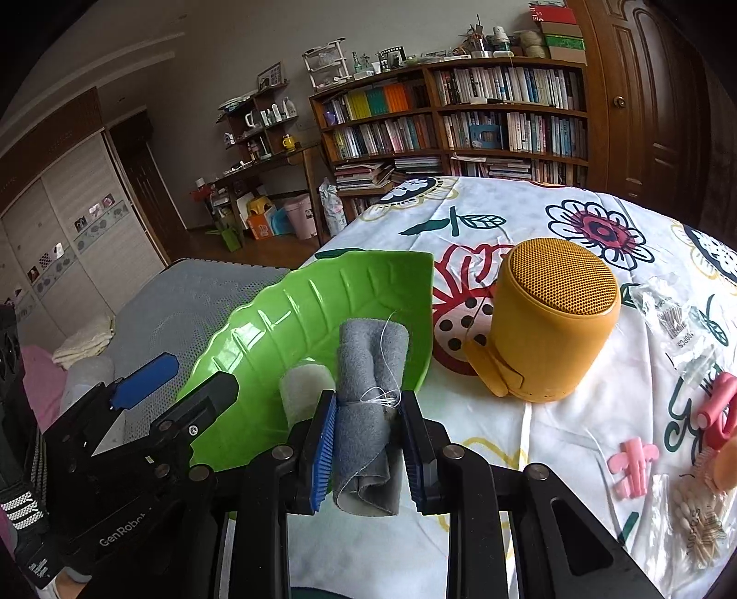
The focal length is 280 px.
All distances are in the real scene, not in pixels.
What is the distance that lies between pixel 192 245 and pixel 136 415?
10.812 feet

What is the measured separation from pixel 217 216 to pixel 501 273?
3376 mm

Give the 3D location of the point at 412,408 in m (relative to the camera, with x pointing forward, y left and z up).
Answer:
(0.105, -0.016, -0.032)

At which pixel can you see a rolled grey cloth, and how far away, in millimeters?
(369, 392), 109 millimeters

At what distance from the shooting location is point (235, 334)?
0.737 ft

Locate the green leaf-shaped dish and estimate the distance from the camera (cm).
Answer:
(300,318), 25.2 cm

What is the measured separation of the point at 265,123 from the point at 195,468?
7.944 feet

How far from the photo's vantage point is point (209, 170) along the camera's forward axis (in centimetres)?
261.1

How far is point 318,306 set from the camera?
0.839 ft

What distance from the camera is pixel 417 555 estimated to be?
0.11 meters

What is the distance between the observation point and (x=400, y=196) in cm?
43.2

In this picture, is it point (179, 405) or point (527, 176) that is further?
point (527, 176)

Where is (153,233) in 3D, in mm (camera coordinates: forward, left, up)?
(2296, 2369, 987)

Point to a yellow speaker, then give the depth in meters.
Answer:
(553, 318), 0.103 meters

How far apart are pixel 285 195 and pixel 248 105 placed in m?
0.97

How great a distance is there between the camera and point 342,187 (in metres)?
1.79

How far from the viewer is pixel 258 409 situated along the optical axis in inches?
8.06

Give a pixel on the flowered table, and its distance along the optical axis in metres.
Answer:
(530,438), 0.140 metres

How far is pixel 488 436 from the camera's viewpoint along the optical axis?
0.491 ft

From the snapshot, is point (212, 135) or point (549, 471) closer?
point (549, 471)

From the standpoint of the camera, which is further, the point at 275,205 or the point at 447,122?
the point at 275,205
